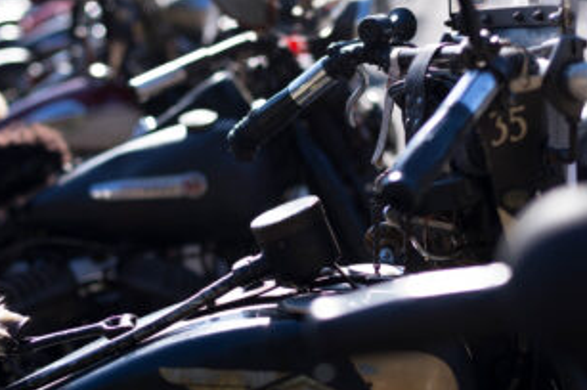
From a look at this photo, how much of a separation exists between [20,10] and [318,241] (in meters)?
7.96

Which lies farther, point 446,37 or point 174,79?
point 174,79

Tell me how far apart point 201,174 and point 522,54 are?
2038mm

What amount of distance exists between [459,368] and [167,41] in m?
4.52

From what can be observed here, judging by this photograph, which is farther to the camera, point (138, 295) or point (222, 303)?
point (138, 295)

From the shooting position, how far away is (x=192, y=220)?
4201 mm

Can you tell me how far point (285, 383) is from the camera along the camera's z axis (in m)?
2.18

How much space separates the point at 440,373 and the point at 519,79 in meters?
0.46

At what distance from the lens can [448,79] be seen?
8.01 feet

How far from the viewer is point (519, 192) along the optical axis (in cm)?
238

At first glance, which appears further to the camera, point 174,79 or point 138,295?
point 138,295

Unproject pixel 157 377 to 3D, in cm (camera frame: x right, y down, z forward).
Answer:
(-21, 28, 222)

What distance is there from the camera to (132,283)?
4357mm

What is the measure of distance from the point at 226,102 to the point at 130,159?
0.35m

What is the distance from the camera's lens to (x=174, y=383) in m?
2.21

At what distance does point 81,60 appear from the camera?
23.7 feet

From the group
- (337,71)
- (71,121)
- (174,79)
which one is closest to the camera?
(337,71)

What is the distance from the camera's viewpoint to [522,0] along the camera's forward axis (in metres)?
2.53

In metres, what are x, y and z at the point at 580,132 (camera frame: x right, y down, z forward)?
(0.49, -0.11, 2.54)

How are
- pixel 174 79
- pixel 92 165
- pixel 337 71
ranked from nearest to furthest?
pixel 337 71
pixel 174 79
pixel 92 165

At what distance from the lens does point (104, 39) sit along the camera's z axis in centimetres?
704

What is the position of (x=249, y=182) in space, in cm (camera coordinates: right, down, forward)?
(-12, -3, 410)

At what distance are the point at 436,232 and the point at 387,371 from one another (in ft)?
1.20
